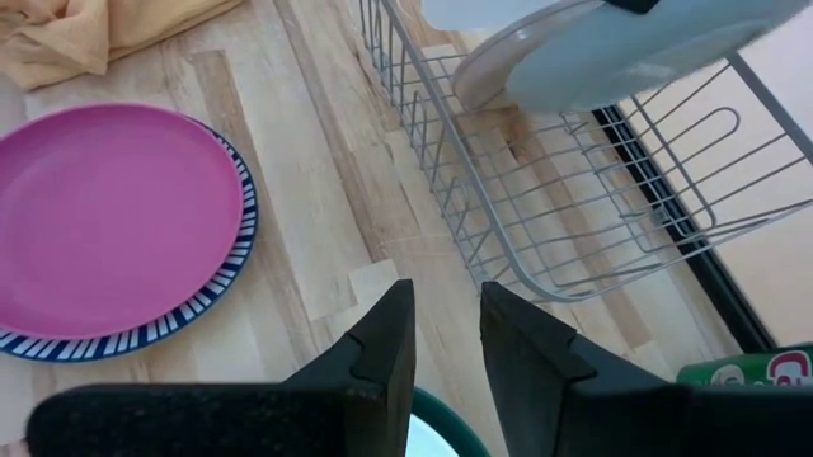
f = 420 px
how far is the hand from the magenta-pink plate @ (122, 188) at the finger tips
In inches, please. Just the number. 13.6
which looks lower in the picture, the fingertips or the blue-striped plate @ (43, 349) the blue-striped plate @ (43, 349)
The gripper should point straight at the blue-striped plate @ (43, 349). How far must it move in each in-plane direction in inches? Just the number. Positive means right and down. (-10.1, 4.5)
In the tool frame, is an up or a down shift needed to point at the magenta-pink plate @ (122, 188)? down
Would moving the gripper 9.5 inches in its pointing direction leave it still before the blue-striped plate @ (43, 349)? no
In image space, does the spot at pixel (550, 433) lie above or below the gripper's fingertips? below
